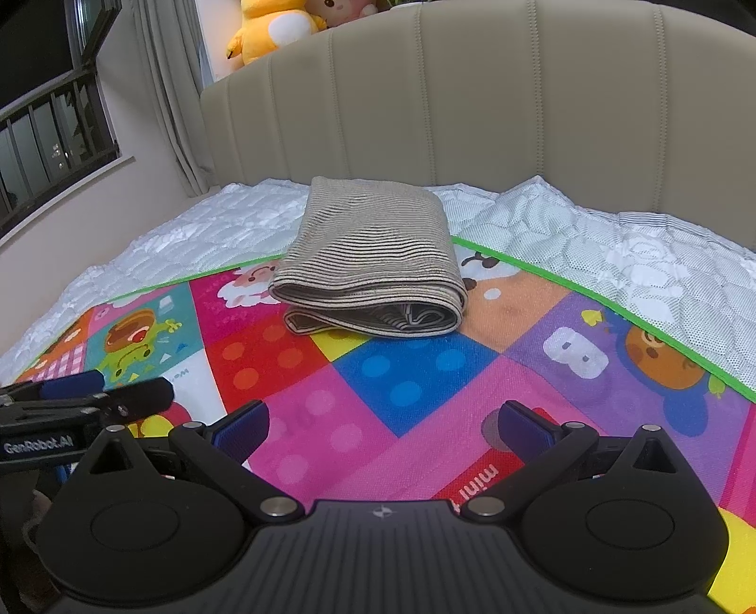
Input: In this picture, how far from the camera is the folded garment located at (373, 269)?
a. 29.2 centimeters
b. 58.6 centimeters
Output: a
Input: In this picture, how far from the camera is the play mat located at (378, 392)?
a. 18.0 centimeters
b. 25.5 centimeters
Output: b
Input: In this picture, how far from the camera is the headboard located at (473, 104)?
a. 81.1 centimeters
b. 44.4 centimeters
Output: b
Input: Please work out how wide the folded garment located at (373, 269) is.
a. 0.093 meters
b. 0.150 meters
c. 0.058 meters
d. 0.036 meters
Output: b
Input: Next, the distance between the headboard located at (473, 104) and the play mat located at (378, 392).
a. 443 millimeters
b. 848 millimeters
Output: a
